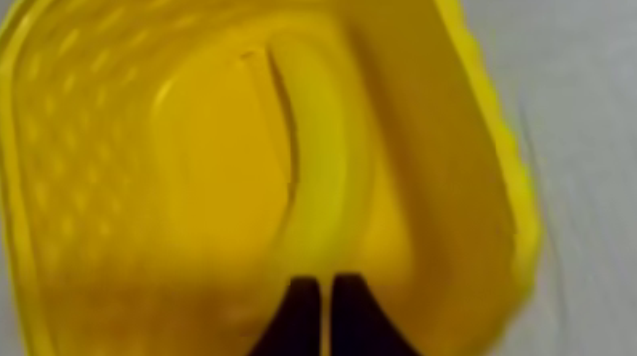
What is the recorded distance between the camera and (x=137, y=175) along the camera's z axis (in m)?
0.311

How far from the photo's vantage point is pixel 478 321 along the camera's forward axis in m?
0.184

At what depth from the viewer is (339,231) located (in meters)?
0.296

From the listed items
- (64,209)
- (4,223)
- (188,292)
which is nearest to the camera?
(4,223)

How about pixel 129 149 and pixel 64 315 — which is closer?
pixel 64 315

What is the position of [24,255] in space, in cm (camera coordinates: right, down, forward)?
(-11.6, 3.1, 22.5)

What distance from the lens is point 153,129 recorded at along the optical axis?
1.081 ft

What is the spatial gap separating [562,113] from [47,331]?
262mm

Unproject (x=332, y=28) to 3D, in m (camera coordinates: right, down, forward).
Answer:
(0.008, -0.079, 0.321)

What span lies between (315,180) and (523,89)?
119mm

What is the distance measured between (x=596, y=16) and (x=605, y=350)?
177 millimetres

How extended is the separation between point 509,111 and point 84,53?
215mm

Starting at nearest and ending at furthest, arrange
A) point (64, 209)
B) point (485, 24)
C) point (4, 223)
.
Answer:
1. point (4, 223)
2. point (64, 209)
3. point (485, 24)

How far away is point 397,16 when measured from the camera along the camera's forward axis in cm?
25.1

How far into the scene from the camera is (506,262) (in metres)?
0.187

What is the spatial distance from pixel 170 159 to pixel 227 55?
0.064 meters

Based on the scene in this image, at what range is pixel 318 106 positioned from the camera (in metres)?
0.314

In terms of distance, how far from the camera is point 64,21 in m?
0.259

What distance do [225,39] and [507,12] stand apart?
156mm

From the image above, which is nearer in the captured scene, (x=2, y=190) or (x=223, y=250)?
(x=2, y=190)

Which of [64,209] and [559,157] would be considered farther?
[559,157]

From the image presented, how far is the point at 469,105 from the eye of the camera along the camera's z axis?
0.663 feet

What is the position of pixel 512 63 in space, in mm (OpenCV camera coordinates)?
(103, -61, 315)
